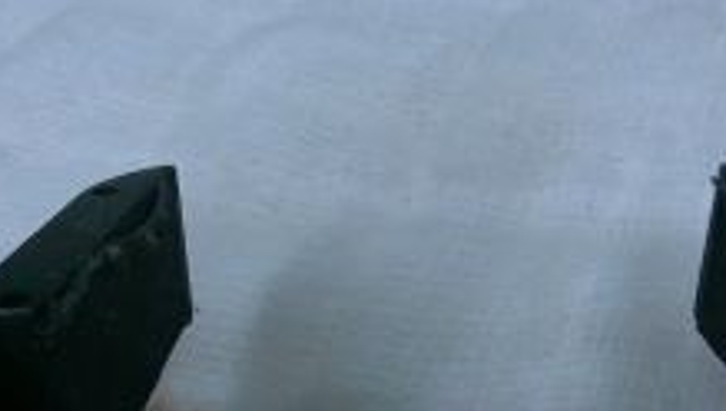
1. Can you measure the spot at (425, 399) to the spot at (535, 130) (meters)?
0.057
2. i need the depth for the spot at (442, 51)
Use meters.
0.153
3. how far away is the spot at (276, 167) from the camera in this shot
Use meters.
0.145
